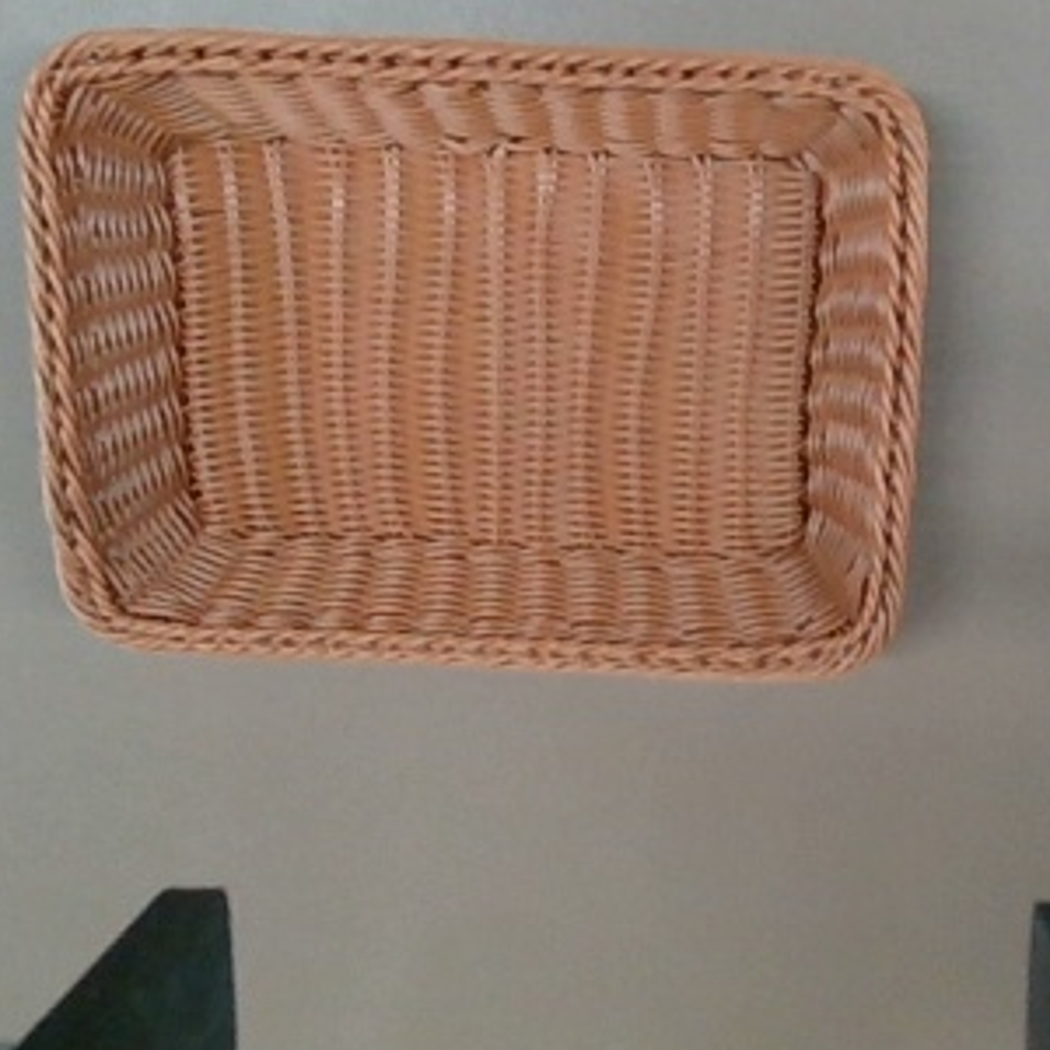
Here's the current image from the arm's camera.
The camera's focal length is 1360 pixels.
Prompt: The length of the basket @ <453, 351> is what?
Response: 34.5 cm

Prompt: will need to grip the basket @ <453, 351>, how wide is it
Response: 24.3 cm

